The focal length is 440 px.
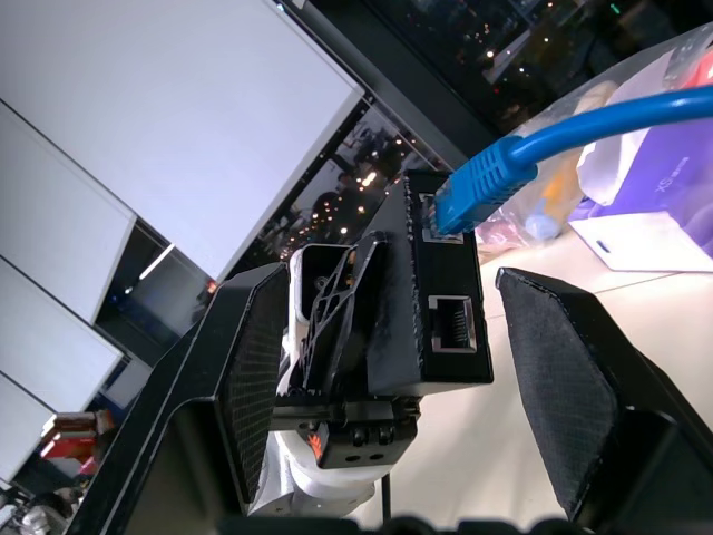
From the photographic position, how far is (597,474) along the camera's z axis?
0.212 ft

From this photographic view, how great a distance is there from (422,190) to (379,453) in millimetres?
108

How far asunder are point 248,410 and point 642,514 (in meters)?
0.06

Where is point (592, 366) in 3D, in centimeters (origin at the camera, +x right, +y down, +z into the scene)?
(3.6, 1.5, 6.6)

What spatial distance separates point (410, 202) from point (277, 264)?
36 mm

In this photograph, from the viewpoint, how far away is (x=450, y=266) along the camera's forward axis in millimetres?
104

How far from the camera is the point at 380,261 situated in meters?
0.12

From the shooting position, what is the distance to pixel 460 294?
0.10 metres

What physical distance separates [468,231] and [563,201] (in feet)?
1.42

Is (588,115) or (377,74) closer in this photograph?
(588,115)

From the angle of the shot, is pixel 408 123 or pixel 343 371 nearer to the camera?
pixel 343 371

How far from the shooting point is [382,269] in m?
0.12

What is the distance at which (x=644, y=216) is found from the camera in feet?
0.92

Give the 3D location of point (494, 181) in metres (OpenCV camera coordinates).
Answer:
(0.026, -0.016, 0.079)

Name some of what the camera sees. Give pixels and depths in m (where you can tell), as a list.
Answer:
- small black box (443, 295): 0.103 m
- blue Ethernet cable (578, 130)

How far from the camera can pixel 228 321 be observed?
7.1 centimetres

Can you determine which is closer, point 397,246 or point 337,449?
point 397,246

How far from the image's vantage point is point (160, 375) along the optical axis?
0.07m
